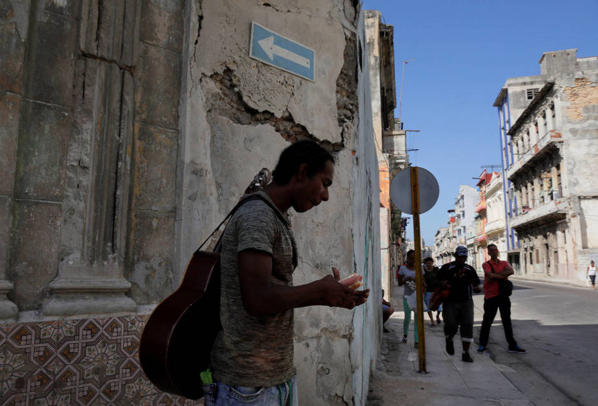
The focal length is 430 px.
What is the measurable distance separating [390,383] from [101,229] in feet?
12.8

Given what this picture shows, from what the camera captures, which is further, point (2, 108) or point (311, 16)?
point (311, 16)

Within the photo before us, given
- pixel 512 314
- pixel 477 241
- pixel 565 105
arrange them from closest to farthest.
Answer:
pixel 512 314 → pixel 565 105 → pixel 477 241

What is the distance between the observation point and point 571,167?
30375 mm

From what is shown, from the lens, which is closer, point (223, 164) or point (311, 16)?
point (223, 164)

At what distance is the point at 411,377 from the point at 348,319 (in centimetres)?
233

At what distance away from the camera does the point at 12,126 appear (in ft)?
7.96

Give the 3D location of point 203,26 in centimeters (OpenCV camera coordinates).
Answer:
(-72, -132, 324)

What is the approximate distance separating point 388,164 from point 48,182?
43.6ft

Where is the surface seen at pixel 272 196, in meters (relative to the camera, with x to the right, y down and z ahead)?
(-0.09, -0.02, 1.55)

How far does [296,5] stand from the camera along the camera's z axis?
3.85 meters

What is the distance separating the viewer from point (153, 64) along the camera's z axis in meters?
3.00

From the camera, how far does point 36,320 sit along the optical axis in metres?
2.37

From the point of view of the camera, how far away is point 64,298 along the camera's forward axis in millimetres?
2494

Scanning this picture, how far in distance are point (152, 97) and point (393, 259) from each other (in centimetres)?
2184

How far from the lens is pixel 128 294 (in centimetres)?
277

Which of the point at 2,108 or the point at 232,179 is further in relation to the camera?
the point at 232,179

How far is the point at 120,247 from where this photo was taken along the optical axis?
274cm

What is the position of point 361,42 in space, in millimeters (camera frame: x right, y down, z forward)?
(704, -1809, 4883)

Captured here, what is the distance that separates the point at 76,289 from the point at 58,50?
4.72 ft

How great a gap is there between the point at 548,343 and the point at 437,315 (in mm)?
2961

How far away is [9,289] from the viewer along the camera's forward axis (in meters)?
2.33

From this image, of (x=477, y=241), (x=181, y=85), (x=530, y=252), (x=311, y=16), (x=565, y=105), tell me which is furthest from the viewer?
(x=477, y=241)
